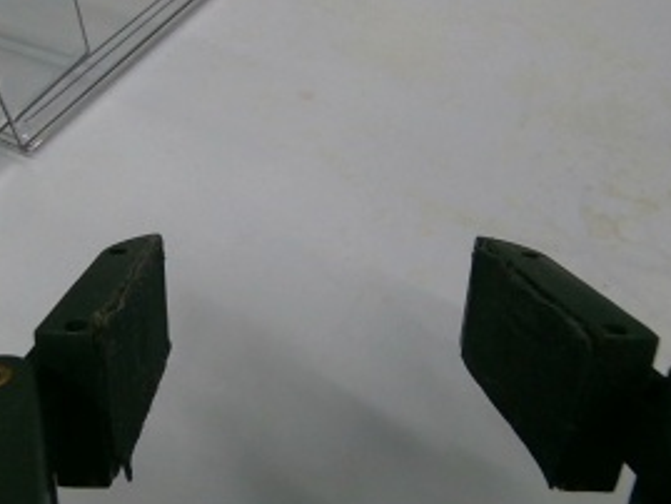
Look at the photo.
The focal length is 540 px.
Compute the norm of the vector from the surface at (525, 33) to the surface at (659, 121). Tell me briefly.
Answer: Roughly 6 cm.
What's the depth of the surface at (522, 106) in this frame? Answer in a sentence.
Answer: I'd say 20 cm.
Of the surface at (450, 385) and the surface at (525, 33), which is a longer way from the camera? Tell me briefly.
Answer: The surface at (525, 33), I'd say.
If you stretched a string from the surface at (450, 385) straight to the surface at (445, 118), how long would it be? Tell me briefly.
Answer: approx 10 cm
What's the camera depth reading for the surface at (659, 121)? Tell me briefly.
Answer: Estimated at 20 cm.
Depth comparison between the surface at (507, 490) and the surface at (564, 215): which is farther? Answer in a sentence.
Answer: The surface at (564, 215) sits farther back.
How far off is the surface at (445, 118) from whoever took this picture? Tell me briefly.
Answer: Roughly 19 cm.
